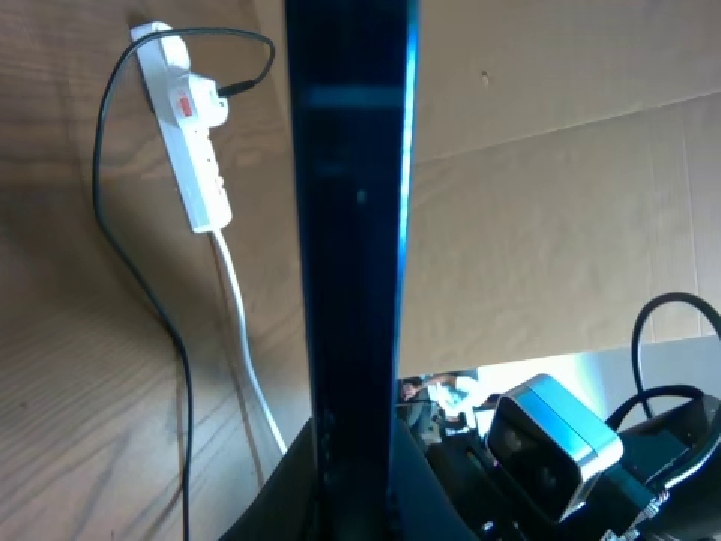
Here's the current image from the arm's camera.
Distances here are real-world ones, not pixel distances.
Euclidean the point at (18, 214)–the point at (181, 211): 19.5cm
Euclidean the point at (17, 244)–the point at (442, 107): 67.9cm
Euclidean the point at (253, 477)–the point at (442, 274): 50.2cm
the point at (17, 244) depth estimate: 30.1cm
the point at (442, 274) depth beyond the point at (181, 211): 40.5cm
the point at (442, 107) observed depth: 82.1cm
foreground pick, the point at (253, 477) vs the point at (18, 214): the point at (18, 214)
